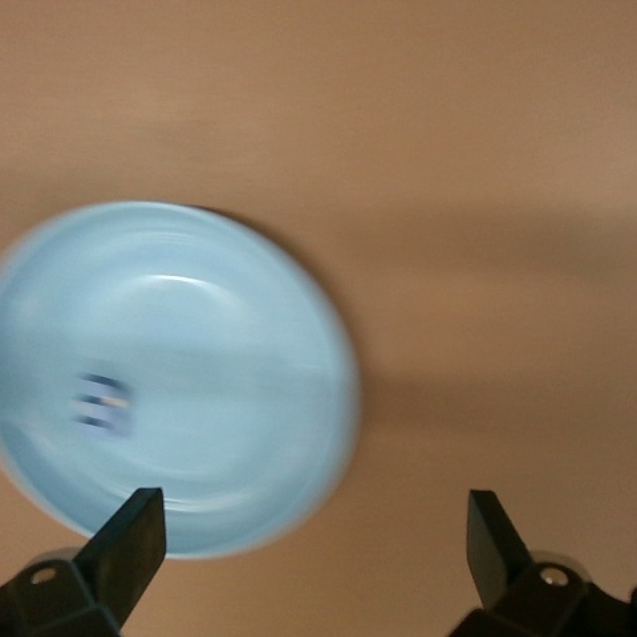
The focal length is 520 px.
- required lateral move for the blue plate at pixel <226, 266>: left
